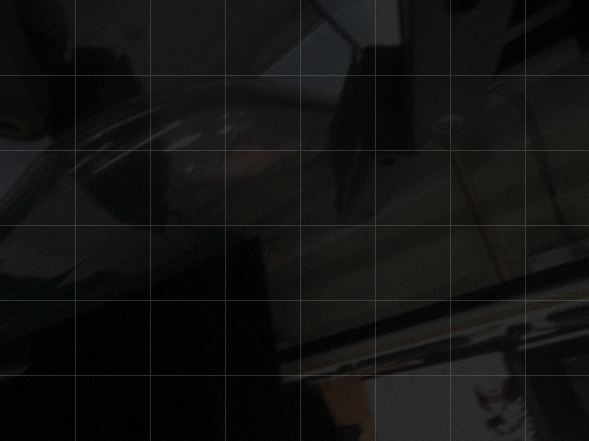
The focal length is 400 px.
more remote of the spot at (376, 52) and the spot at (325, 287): spot at (325, 287)
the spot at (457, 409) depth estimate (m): 1.48
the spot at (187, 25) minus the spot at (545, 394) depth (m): -1.12
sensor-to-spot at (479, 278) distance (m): 1.28
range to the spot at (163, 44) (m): 0.24
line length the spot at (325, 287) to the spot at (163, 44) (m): 1.47
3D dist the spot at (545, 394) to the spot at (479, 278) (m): 0.48
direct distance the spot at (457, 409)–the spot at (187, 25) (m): 1.64
